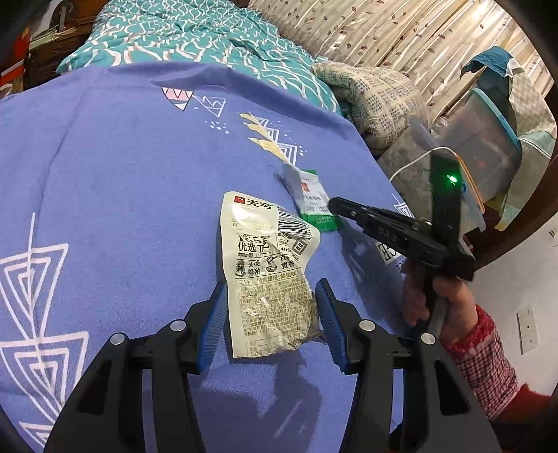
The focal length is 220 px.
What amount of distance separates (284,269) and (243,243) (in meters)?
0.03

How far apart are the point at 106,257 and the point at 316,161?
0.32 meters

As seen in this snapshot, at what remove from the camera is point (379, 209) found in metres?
0.19

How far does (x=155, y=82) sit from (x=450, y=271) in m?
0.47

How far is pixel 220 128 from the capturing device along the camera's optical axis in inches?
10.16

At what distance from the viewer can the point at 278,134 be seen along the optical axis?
1.068ft

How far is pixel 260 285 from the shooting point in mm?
130

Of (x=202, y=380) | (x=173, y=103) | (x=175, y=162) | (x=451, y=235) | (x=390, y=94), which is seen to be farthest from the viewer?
(x=390, y=94)

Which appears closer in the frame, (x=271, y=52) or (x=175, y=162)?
(x=175, y=162)

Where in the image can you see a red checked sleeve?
(485, 362)

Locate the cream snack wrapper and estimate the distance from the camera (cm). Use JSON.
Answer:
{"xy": [269, 275], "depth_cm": 13.3}

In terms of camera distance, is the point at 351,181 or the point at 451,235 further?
the point at 351,181

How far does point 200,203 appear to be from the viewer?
0.18 metres

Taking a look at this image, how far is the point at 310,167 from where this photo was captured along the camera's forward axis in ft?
1.01

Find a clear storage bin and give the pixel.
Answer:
(488, 146)

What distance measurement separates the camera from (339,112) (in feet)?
2.16

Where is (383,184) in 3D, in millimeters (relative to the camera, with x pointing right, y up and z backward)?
(262, 118, -452)

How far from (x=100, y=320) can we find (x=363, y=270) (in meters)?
0.26

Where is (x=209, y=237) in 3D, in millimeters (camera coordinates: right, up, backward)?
(-51, -2, -164)

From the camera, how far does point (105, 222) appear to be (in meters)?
0.12

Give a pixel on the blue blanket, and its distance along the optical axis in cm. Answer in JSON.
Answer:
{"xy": [122, 195], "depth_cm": 14.0}
